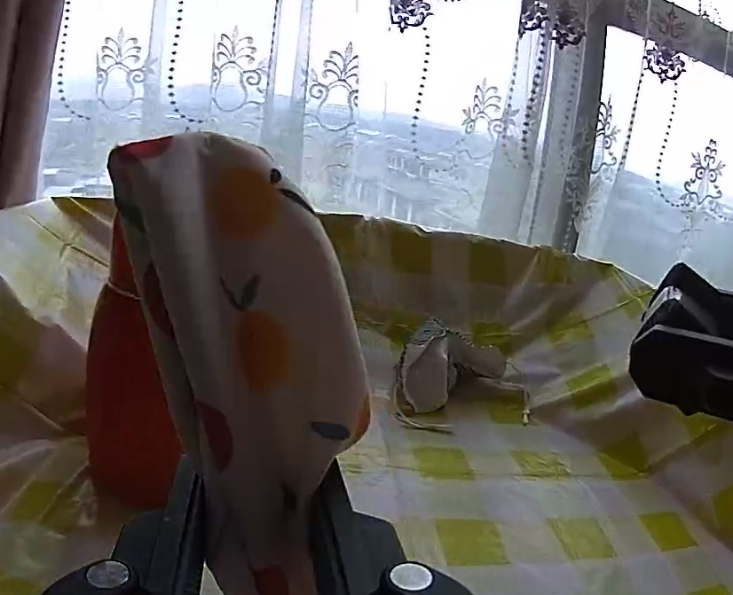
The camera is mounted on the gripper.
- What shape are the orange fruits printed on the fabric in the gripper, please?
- They are roughly round.
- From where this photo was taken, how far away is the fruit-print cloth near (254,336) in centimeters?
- About 9.7 centimeters.
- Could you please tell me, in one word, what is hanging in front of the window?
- Curtains
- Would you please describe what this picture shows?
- A gripper holds a piece of fruit-patterned fabric above a yellow-and-white checked covering, with a red-orange object and a small pale drawstring item behind it and a window in the background.
